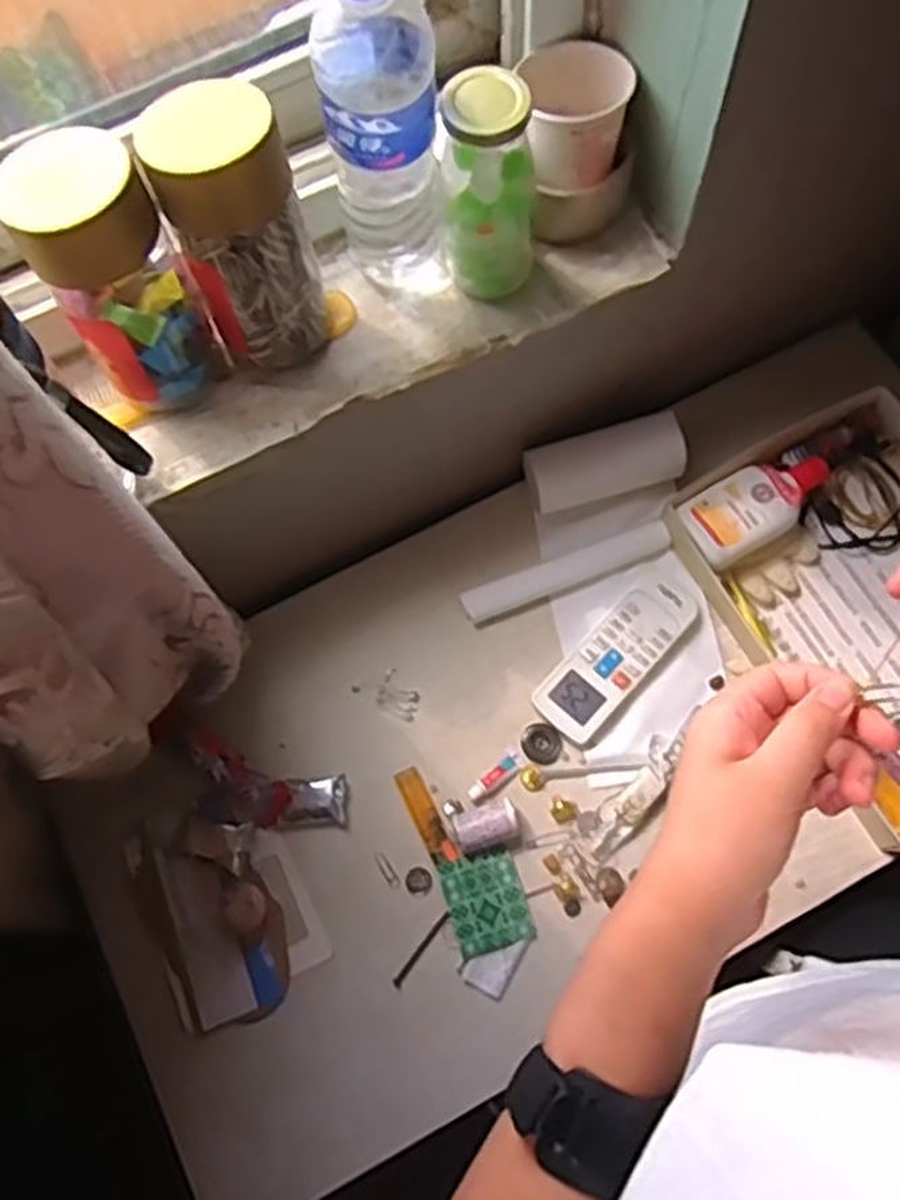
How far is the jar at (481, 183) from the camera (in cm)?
55.5
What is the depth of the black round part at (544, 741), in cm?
69.8
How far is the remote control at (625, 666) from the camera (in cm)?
71.2
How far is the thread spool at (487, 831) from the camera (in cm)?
67.5
